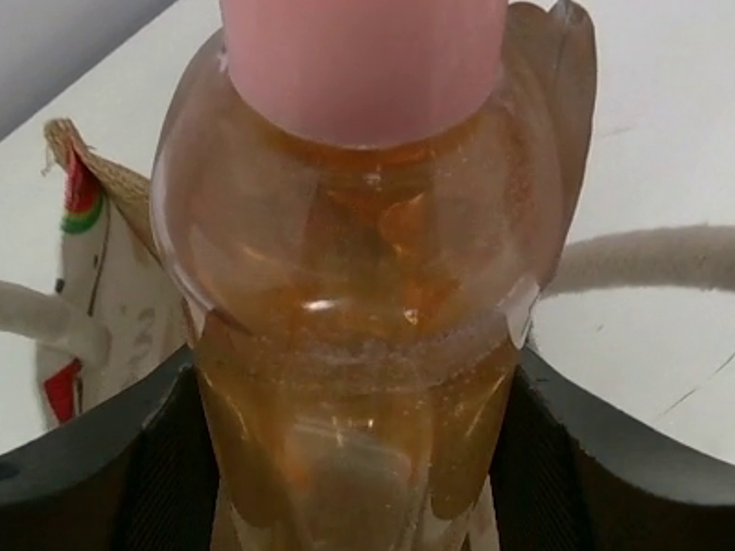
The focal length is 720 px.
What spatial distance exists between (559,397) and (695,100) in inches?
11.62

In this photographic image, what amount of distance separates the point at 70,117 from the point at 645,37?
0.292 metres

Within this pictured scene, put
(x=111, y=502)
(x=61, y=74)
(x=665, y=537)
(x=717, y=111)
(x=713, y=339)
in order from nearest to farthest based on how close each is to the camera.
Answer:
(x=665, y=537) → (x=111, y=502) → (x=713, y=339) → (x=717, y=111) → (x=61, y=74)

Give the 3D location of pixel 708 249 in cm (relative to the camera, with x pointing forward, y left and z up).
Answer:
(32.9, -15.7, 1.2)

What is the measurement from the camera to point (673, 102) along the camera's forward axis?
34.6 cm

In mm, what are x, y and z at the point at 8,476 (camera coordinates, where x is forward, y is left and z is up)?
(75, 37, -21)

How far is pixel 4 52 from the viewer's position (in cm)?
34.7

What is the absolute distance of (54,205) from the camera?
35.0 cm

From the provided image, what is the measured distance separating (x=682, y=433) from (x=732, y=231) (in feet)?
0.313

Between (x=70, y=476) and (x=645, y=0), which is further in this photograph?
(x=645, y=0)

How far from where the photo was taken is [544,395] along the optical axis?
102 mm

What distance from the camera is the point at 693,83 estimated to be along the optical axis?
34.8cm

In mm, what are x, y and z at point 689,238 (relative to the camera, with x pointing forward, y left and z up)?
(330, -148, 17)

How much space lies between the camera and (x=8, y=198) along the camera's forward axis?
35.1 centimetres

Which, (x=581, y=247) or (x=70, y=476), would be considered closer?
(x=70, y=476)

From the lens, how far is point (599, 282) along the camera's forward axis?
1.089 feet

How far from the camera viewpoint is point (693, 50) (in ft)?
1.154

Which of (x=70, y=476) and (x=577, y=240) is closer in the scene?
(x=70, y=476)

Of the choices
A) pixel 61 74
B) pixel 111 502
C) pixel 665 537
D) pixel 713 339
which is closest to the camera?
pixel 665 537

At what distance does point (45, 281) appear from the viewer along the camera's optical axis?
13.41 inches

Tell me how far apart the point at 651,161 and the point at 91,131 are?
27.5cm

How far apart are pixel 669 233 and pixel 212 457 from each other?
0.271m
